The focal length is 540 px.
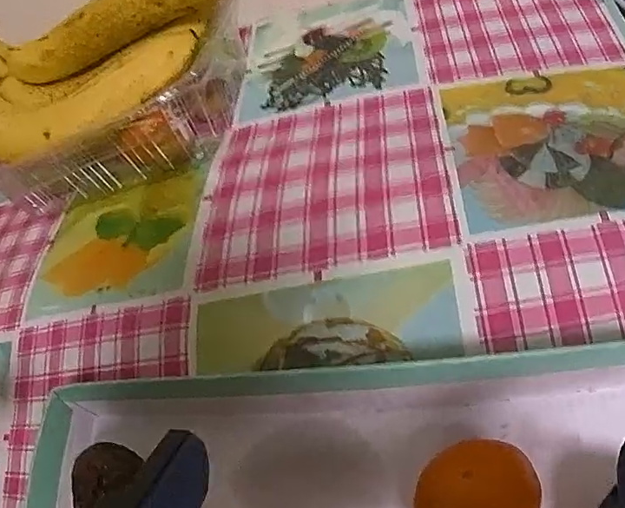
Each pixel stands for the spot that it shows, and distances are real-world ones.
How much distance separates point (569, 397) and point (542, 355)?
0.03 m

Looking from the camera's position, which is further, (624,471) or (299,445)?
(299,445)

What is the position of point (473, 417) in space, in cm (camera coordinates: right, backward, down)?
(5.6, -17.5, 5.8)

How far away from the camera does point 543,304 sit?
18.7 centimetres

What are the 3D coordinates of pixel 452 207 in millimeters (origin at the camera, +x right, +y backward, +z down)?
(60, -222, -20)

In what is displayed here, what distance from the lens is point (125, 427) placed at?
0.710ft

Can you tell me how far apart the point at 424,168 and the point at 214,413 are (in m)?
0.14

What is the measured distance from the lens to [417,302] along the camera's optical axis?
20.4cm

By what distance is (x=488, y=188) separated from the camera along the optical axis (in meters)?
0.22

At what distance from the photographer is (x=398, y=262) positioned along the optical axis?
0.22 metres

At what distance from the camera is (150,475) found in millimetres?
89

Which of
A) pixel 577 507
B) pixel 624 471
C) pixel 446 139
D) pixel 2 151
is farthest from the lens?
pixel 2 151

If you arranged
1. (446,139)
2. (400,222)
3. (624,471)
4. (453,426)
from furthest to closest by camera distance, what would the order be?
(446,139), (400,222), (453,426), (624,471)

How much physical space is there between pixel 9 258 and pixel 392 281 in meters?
0.26

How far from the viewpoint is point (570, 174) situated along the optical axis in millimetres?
214

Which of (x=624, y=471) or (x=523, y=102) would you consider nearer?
(x=624, y=471)

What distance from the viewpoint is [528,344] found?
18.3 cm

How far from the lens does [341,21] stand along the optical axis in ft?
1.16

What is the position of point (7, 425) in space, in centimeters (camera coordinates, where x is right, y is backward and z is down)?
(-17.3, -24.9, 8.9)

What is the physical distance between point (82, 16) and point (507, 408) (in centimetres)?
31.0

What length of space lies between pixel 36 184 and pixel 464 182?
10.32 inches

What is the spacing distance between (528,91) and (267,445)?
22.2 centimetres

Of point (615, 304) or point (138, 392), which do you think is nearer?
point (615, 304)
